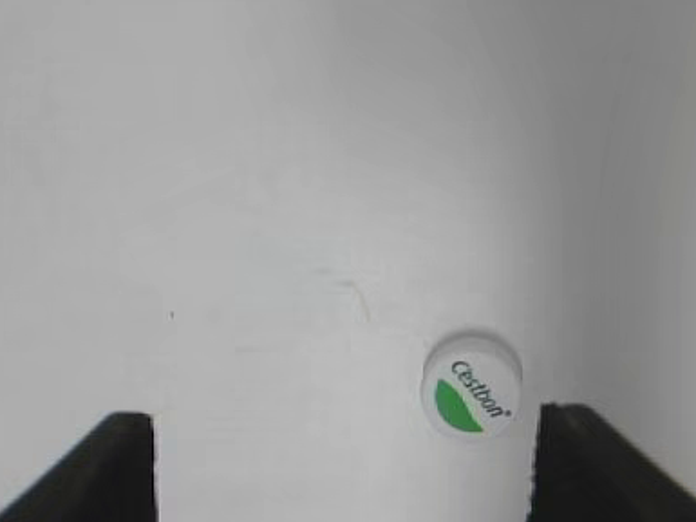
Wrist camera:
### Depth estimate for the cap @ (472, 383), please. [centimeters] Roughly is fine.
28 centimeters

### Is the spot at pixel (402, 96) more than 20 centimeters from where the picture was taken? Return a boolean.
true

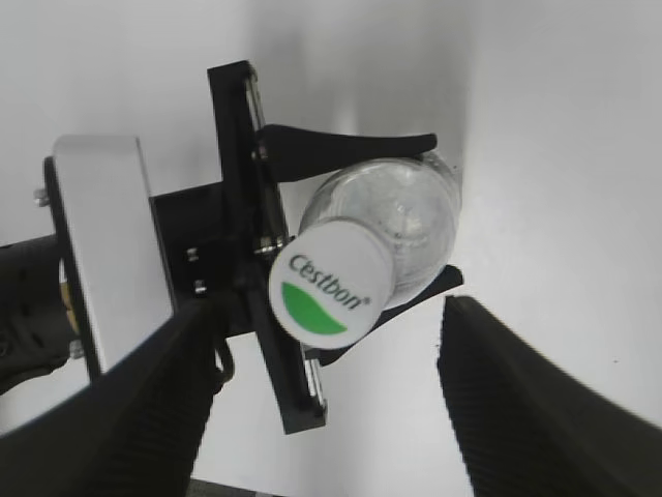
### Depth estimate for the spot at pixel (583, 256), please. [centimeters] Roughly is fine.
29 centimeters

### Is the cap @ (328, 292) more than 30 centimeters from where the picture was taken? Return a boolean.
false

